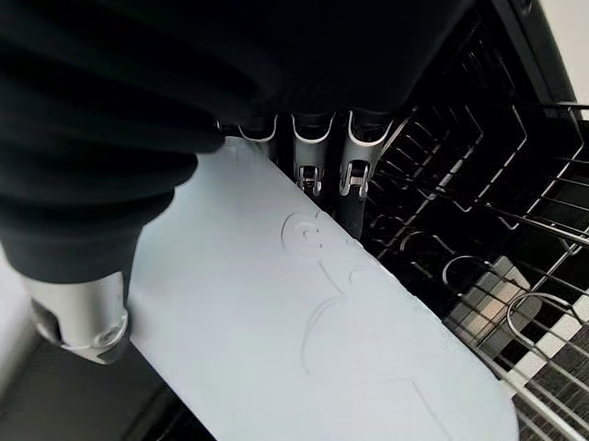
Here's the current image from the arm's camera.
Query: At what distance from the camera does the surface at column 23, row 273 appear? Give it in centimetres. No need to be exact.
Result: 6
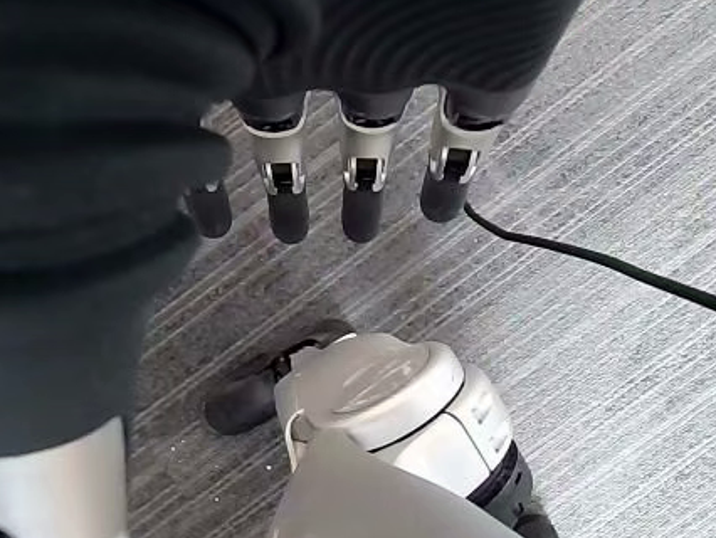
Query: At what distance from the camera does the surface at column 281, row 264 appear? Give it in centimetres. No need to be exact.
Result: 58
